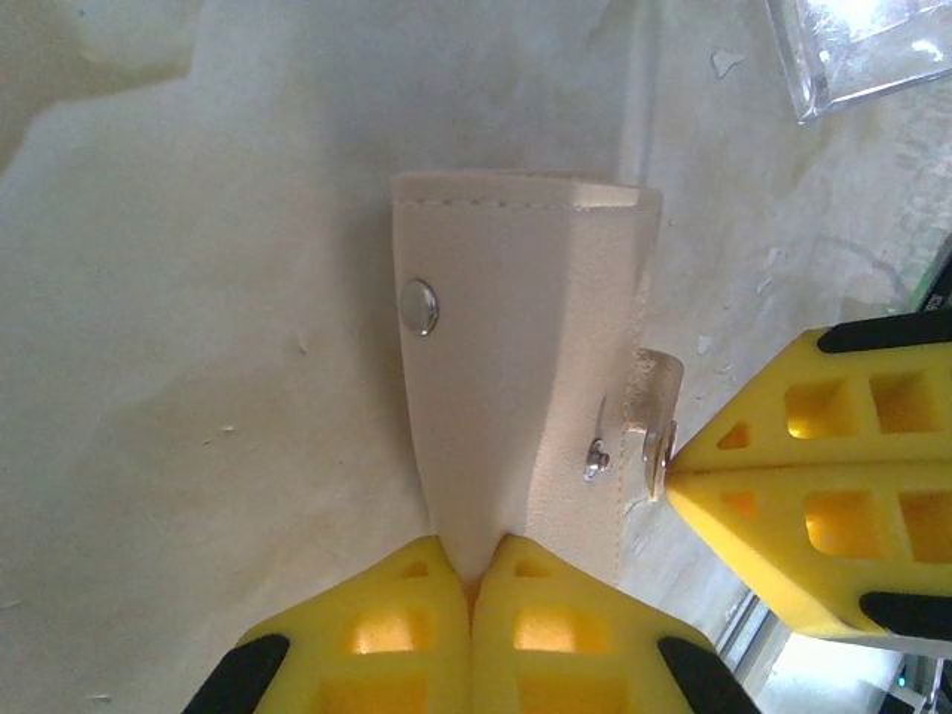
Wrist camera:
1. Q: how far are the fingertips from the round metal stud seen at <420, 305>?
45mm
